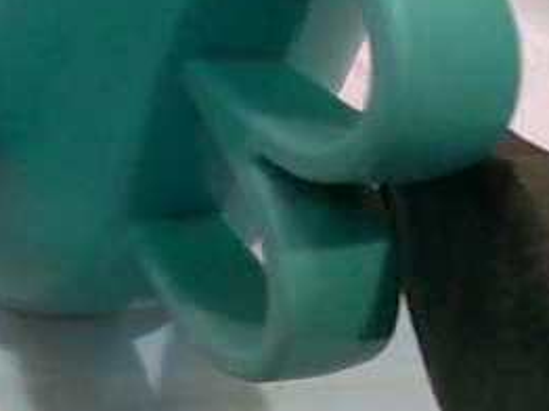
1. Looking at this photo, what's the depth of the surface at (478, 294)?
3.0 in
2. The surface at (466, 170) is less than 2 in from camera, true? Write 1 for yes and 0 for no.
0
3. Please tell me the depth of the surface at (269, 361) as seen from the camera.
3.3 in
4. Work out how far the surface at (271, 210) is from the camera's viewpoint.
3.2 in
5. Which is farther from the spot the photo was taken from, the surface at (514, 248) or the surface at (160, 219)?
The surface at (160, 219)
